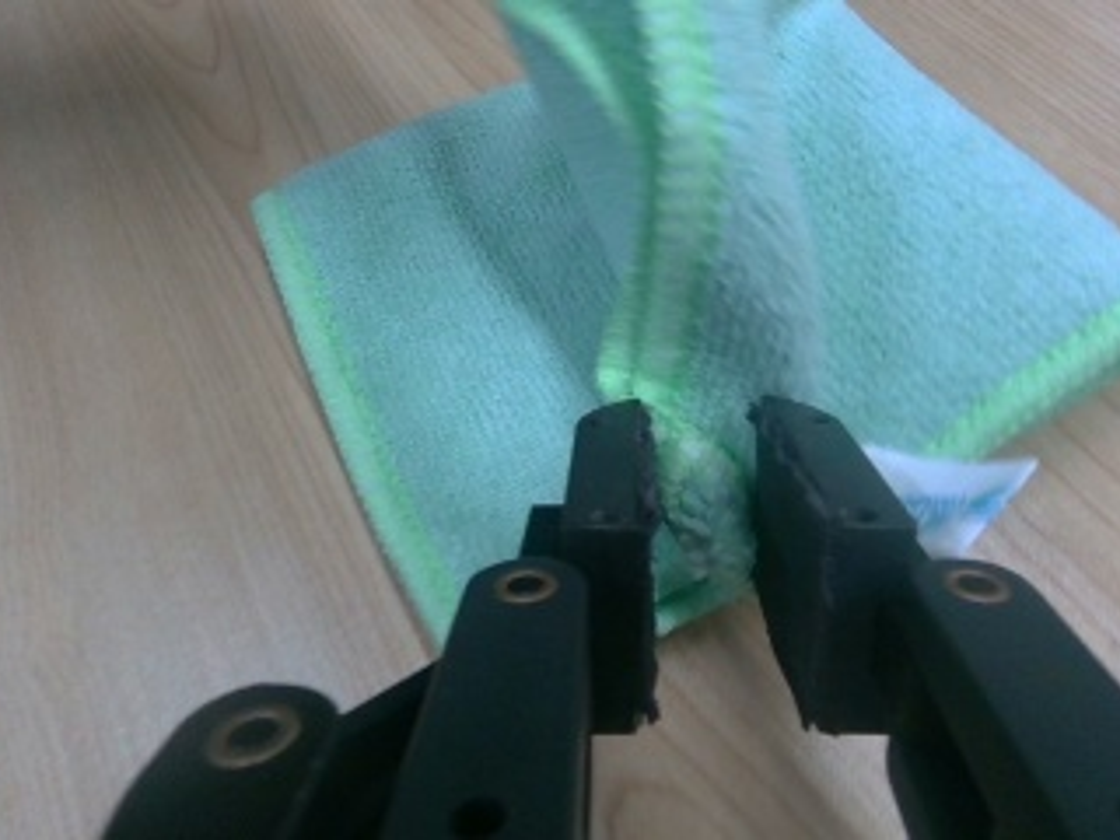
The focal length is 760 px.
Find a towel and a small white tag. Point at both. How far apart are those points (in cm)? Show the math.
Towel: at (722, 218), depth ≈ 9.3 cm
Small white tag: at (953, 495), depth ≈ 9.6 cm
Difference across the image ≈ 4.5 cm
Depth difference = 9.6 - 9.3 = 0.3 cm
Distance = sqrt(difference across the image^2 + depth difference^2) = sqrt(4.5^2 + 0.3^2) = 4.5 cm
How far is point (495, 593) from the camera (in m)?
0.067
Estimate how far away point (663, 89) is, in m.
0.088
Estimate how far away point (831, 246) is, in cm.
13.7
